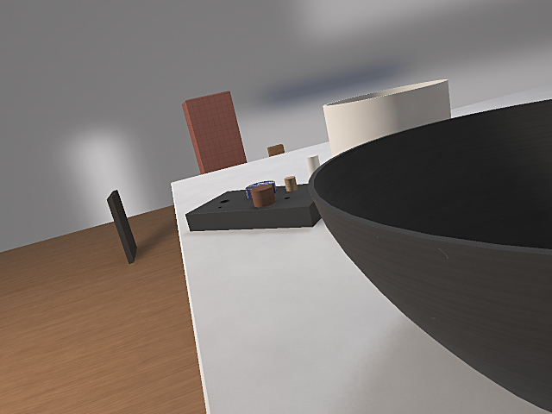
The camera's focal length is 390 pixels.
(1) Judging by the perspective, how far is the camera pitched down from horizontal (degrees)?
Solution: roughly 15°
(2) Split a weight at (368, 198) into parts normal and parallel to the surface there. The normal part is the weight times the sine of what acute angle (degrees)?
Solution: roughly 28°
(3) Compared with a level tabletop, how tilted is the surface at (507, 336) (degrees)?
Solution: roughly 61°
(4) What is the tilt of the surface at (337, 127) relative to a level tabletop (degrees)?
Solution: roughly 90°
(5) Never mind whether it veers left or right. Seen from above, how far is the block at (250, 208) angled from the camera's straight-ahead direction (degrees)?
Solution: roughly 59°
